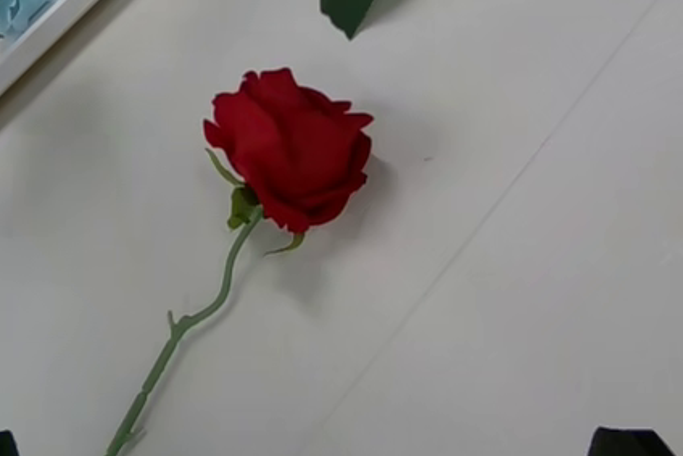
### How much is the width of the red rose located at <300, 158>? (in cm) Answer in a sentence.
To fit around the red rose located at <300, 158>, the fingers should spread 8.6 centimetres.

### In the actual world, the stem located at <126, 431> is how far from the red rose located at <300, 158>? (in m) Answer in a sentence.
The stem located at <126, 431> and the red rose located at <300, 158> sit about 0.166 metres from each other.

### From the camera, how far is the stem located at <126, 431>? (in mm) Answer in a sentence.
The stem located at <126, 431> appears at a camera distance of 323 millimetres.

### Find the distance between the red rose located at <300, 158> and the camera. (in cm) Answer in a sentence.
The red rose located at <300, 158> sits 31.1 centimetres from the camera.

